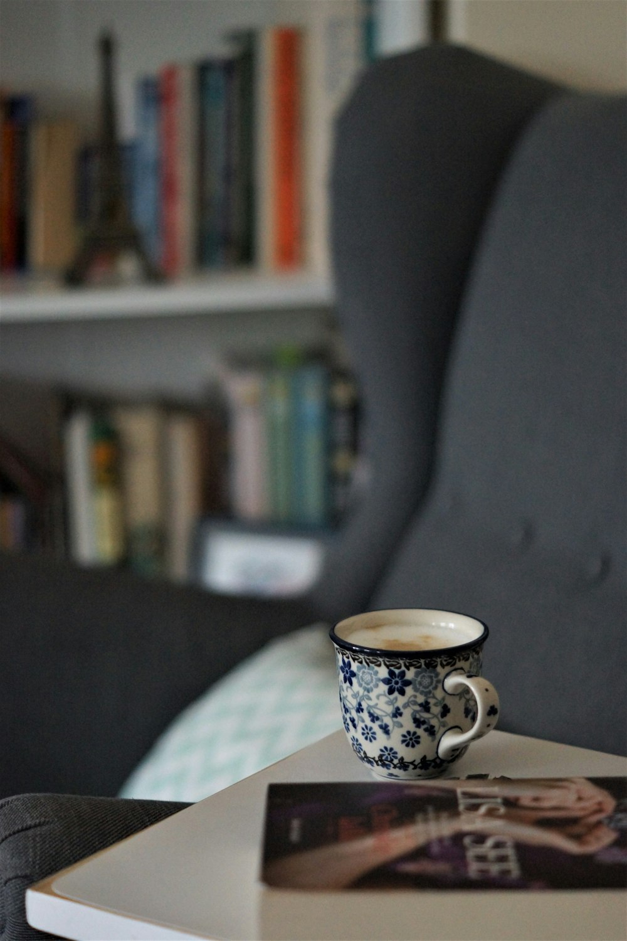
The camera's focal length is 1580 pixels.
the blue floral mug near (412, 689) observed depth ... 0.77 m
range the chair backrest near (410, 270) to the white book near (180, 489) ... 0.65 m
the eiffel tower figurine near (111, 207) observed depth ... 1.68 m
the book near (278, 147) distance from viewpoint ... 1.60 m
the spot at (164, 162) range from camera ... 1.68 m
